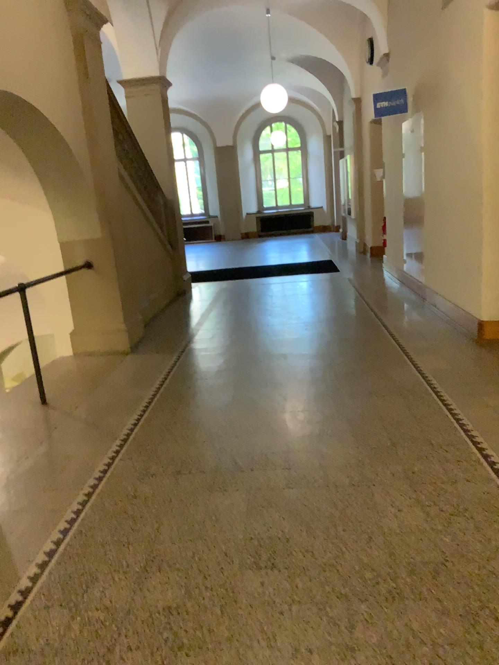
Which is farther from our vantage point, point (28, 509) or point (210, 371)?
point (210, 371)

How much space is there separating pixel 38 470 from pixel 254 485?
51.3 inches

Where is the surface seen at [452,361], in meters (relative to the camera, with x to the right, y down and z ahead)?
(1.61, 0.28, 4.38)

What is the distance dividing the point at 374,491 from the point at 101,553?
129 cm

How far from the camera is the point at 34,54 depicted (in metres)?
4.17

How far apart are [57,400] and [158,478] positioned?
1741mm

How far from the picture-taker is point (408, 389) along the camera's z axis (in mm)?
3922

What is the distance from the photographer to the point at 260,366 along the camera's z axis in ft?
15.6

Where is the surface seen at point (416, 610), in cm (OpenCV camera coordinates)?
(58, 99, 192)

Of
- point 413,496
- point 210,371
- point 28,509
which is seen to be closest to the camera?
point 413,496

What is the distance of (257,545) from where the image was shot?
2359 millimetres

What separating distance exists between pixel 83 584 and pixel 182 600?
1.39 ft

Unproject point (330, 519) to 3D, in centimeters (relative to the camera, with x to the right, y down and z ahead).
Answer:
(37, 87, 250)

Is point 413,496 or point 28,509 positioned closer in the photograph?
point 413,496

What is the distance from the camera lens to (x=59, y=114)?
4703 millimetres

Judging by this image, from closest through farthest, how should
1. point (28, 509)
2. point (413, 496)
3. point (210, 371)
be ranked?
point (413, 496) → point (28, 509) → point (210, 371)

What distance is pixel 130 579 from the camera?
2.21m

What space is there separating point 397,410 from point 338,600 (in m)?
1.78

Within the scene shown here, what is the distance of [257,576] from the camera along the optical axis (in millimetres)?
2166

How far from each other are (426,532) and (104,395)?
283 centimetres

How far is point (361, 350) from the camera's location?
4.87 m

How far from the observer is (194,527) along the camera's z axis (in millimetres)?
2529
